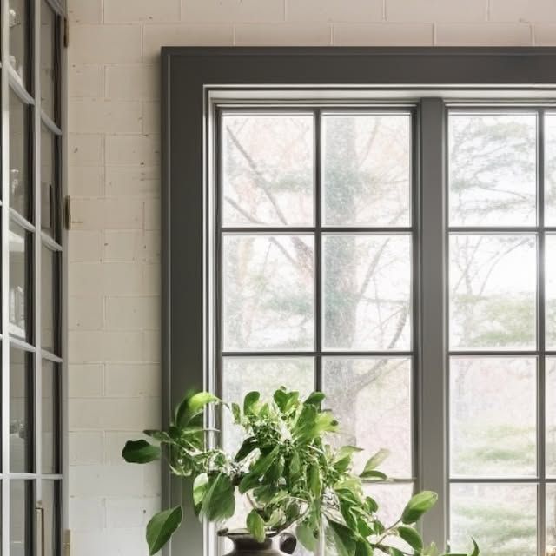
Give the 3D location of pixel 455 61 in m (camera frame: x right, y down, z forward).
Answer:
(0.51, -0.62, 4.67)

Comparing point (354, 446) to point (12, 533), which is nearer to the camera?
point (12, 533)

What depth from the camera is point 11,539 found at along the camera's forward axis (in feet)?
12.0

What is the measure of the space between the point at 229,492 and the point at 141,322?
69cm

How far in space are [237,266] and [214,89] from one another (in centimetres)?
54

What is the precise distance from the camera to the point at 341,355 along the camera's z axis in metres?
4.89

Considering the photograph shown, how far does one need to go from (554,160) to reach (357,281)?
0.70m

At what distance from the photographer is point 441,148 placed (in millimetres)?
4849

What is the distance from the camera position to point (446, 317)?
490cm

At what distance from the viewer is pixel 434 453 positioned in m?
4.81

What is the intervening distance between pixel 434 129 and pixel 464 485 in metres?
1.06

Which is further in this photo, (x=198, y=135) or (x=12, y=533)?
(x=198, y=135)

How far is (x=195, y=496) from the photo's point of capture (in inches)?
166

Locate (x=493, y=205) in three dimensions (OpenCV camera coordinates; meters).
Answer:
(0.65, -0.22, 4.94)

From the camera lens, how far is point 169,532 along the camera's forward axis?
424cm

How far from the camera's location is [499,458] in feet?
16.1

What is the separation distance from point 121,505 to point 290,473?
0.68 metres

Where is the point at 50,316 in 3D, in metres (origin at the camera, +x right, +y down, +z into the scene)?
(-0.61, 0.10, 4.39)

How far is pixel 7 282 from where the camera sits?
3.59m

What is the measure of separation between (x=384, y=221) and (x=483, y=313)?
1.33 feet

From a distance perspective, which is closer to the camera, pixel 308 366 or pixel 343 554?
pixel 343 554
